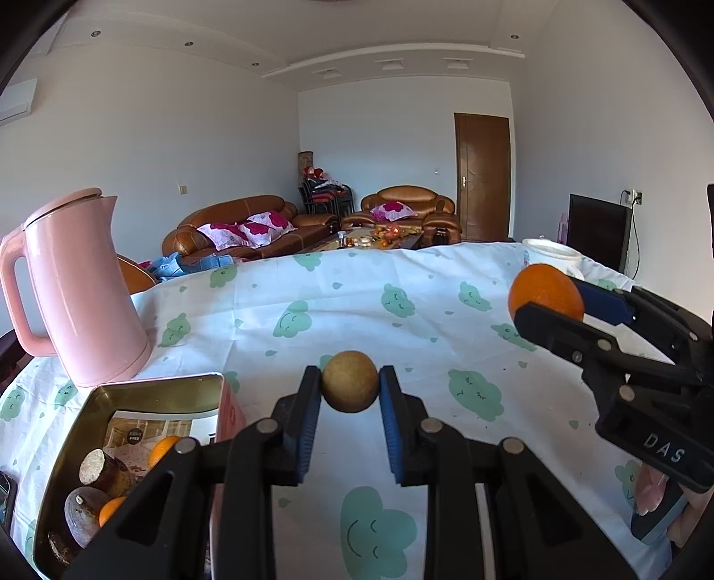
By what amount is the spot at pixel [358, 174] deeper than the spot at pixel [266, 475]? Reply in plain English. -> That's about 3.96 m.
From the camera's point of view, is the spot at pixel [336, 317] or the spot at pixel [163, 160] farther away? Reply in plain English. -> The spot at pixel [163, 160] is the farther one.
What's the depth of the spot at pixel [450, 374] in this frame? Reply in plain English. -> Somewhere near 0.24 m.
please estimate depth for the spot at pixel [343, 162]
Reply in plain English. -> That's 4.01 m.
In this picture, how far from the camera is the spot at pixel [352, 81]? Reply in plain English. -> Somewhere near 3.35 m.
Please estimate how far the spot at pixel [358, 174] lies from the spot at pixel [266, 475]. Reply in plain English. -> Looks like 4.51 m.
